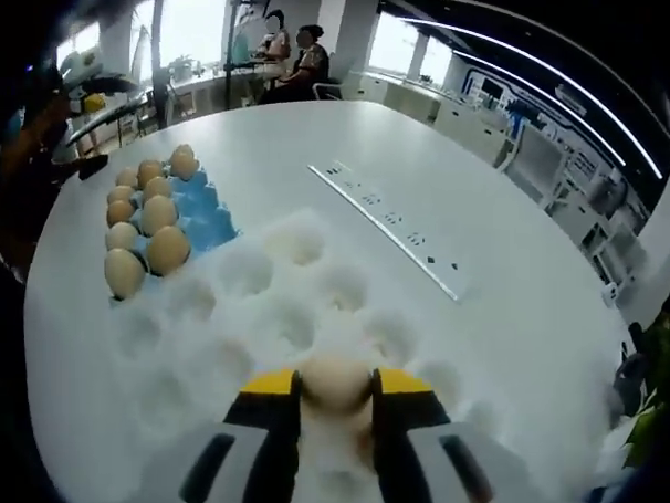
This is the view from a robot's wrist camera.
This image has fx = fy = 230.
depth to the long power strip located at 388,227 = 0.276 meters.
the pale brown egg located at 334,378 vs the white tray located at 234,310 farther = The white tray.
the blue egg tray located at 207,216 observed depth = 0.210 meters.
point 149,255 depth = 0.149 meters.
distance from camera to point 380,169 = 0.380 meters.
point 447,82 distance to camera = 4.379 meters.
